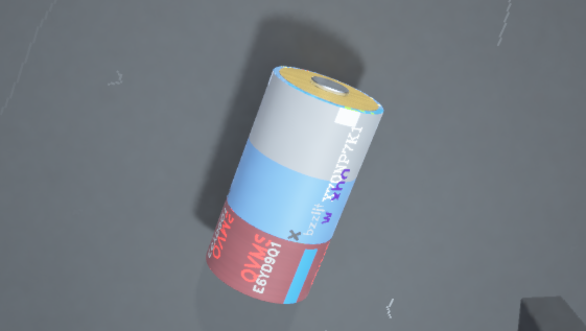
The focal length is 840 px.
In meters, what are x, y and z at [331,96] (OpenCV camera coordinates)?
(0.010, -0.019, 0.229)

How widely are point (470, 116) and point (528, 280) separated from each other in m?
0.063

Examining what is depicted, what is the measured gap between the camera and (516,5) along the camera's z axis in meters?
0.253

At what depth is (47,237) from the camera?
0.260m

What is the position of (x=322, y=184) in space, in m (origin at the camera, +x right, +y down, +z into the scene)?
(0.008, 0.005, 0.230)

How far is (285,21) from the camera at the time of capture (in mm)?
245

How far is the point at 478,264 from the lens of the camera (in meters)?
0.283

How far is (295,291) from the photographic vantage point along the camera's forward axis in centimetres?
24.3

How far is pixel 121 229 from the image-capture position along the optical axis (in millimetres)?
263

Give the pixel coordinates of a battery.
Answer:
(291, 185)

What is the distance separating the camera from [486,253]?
0.925 ft

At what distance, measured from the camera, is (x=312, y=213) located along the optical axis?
0.764 feet
